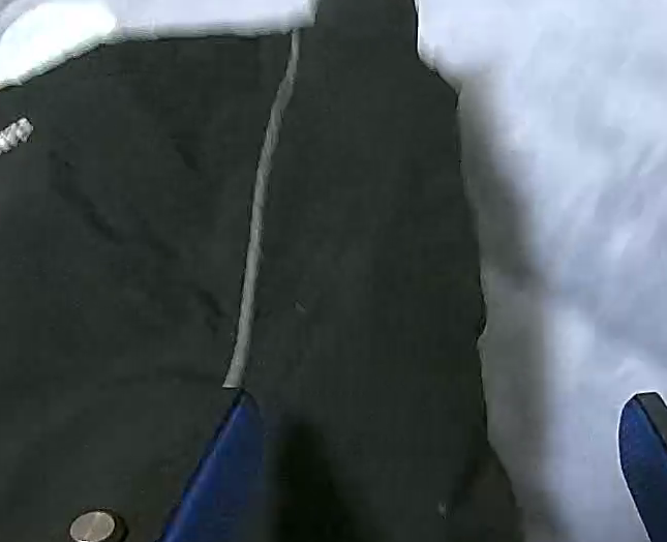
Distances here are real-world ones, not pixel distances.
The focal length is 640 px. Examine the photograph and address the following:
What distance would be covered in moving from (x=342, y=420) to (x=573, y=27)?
27.2 cm

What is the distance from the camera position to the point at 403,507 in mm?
141

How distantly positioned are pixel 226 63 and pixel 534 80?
157 mm

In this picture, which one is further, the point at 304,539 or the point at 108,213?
the point at 108,213

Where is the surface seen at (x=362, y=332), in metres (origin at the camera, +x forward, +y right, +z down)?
(0.161, 0.007, 0.015)

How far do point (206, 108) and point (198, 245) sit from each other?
0.061 m

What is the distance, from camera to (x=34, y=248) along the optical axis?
0.708 feet

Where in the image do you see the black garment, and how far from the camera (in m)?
(85,272), 0.210 m

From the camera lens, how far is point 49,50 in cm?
53.2

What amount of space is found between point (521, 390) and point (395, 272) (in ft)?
0.250

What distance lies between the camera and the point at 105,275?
8.23 inches

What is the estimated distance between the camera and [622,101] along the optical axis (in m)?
0.278

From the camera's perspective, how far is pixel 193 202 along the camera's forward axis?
0.217m

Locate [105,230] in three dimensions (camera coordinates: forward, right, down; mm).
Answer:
(217, -81, -13)

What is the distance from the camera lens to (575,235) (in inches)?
9.78

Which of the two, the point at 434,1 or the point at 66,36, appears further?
the point at 66,36

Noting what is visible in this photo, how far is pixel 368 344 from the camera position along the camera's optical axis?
15.9cm

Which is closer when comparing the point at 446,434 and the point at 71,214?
the point at 446,434
